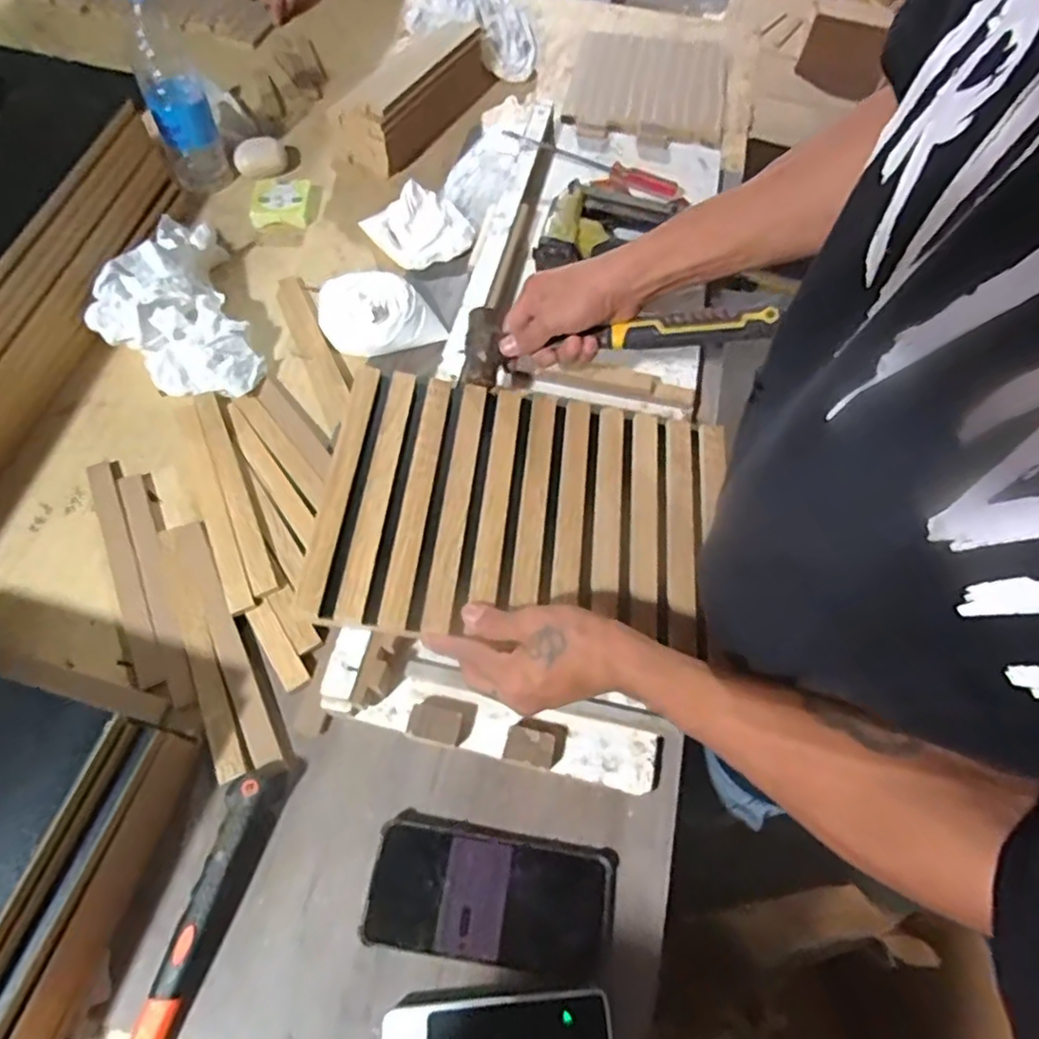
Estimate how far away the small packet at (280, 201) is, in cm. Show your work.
Edge pixels: (249, 208), (309, 208)
Real span parallel to the image plane ≈ 7.2 cm
Span in the image = 309 − 249 = 60 px
Focal length ≈ 650 px
Distance = focal length × real span ÷ span in the image = 650 × 7.2 ÷ 60 = 78.0 cm
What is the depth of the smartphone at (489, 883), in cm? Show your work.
Edge pixels: (371, 873), (612, 923)
Real span parallel to the image plane ≈ 16.9 cm
Span in the image = √((612 − 371)² + (923 − 873)²) = 246 px
Distance = focal length × real span ÷ span in the image = 650 × 16.9 ÷ 246 = 44.7 cm
